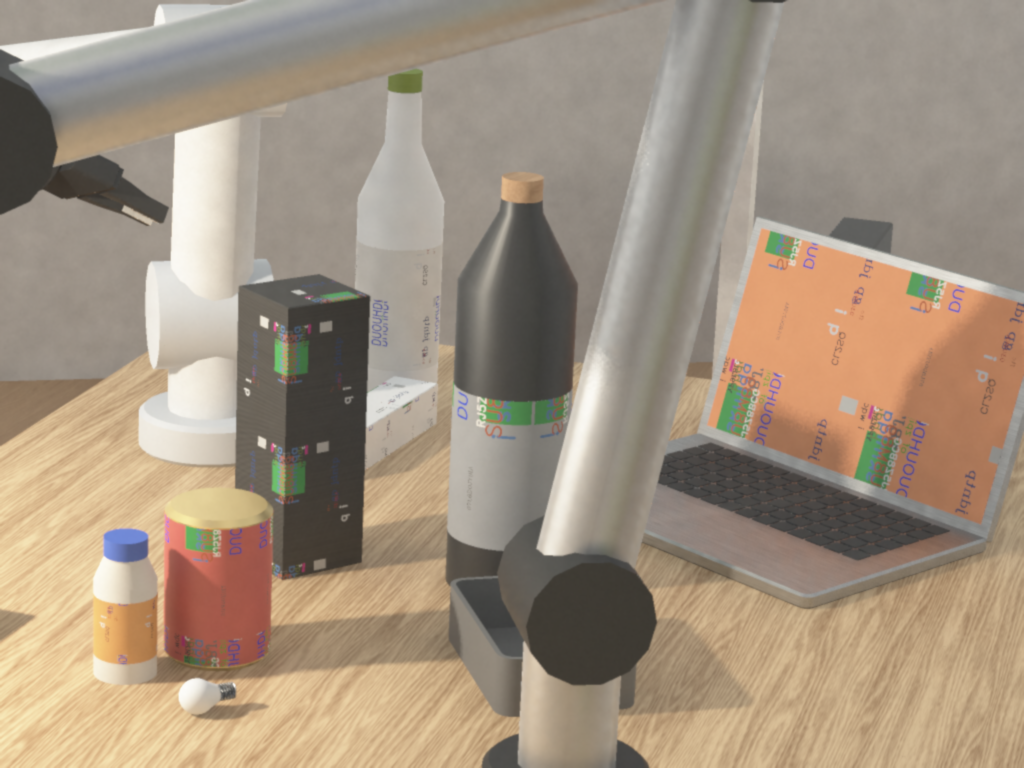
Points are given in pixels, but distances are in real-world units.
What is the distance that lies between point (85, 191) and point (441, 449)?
0.45 m

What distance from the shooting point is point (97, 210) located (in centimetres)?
488.2

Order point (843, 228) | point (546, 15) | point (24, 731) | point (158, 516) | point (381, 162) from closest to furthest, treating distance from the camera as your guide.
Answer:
point (546, 15)
point (24, 731)
point (158, 516)
point (381, 162)
point (843, 228)

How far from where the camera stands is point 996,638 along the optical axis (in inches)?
79.94

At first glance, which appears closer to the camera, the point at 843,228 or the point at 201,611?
the point at 201,611

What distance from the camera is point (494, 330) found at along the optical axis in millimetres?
1996

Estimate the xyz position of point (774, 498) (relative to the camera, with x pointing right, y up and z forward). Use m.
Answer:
(0.213, -0.093, 2.262)

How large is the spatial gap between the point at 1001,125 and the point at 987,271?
28.5 cm

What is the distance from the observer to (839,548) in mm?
2158

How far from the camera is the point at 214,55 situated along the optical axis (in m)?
1.54

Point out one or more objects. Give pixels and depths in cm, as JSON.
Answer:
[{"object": "box", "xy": [304, 416], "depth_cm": 204.7}, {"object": "bottle", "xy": [401, 245], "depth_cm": 242.2}]

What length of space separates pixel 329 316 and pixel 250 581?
0.24 metres

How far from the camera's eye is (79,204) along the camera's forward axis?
4.87 meters

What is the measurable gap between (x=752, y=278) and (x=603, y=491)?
0.79 meters

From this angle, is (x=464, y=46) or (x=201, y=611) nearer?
(x=464, y=46)

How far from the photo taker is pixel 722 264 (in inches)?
150.70

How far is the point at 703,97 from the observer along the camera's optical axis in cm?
157.3

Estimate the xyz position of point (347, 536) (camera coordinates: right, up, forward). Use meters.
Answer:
(-0.124, -0.115, 2.101)
